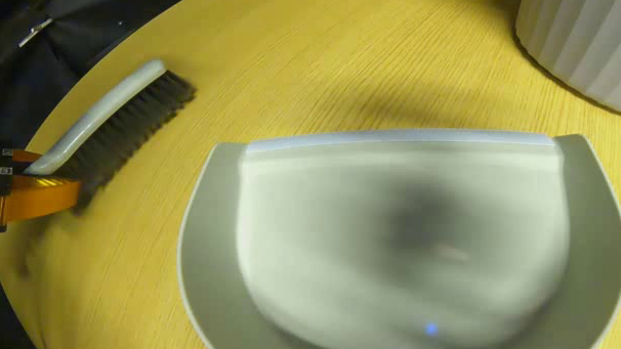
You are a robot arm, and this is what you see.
Point (339, 125) sits 21.2 cm from the camera.
Point (352, 24) appears at a camera distance of 28.7 cm.
Between point (421, 154) and point (541, 257), the object deeper in the scene is point (421, 154).
When point (277, 40) and point (157, 151) are compared by camera distance, the farther is point (277, 40).
